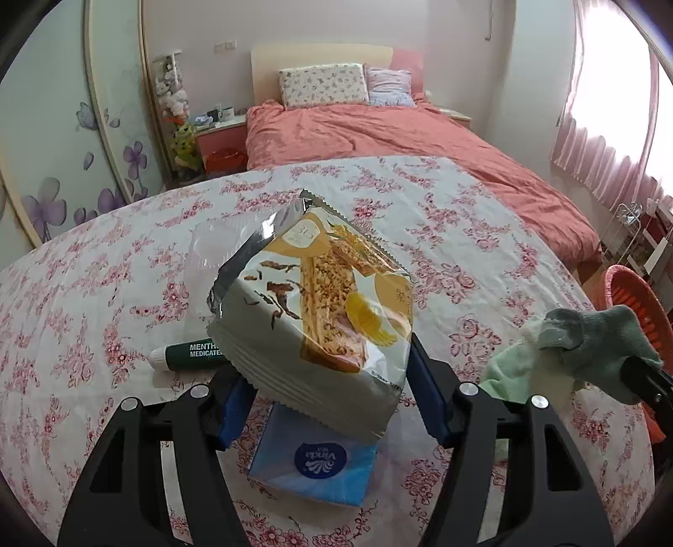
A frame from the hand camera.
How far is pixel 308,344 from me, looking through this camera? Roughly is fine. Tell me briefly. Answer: About 8 cm.
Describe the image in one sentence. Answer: A black gripper is at a shiny snack packet over a floral-covered table with a green tube and a blue pack on it, with a second gripper at some greenish cloth on the right and a bed behind.
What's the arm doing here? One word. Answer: Grasping
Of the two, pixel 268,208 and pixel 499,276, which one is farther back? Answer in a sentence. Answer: That's pixel 268,208.
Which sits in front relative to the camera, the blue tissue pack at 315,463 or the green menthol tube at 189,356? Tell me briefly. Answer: The blue tissue pack, I think.
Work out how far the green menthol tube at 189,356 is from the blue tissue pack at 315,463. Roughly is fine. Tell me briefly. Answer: 9 cm or so.
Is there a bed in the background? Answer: Yes, at the back
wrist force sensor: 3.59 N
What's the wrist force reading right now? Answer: 3.59 N
